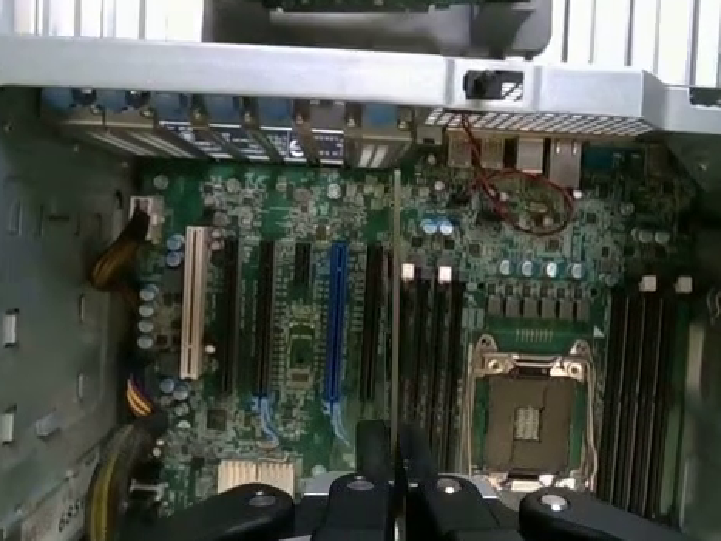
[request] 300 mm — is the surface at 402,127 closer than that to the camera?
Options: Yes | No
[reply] Yes
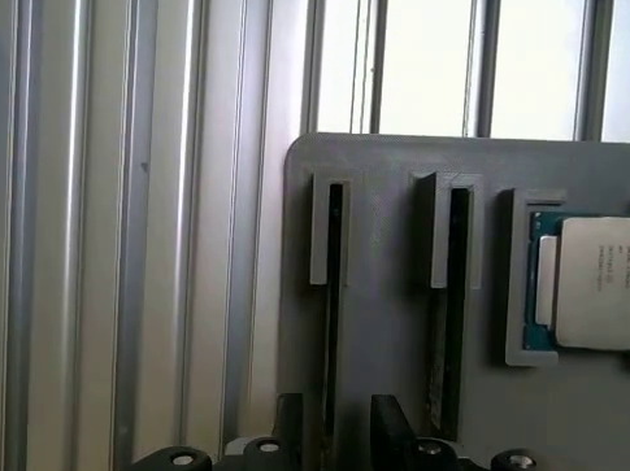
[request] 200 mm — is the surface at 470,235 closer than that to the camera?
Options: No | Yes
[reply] Yes
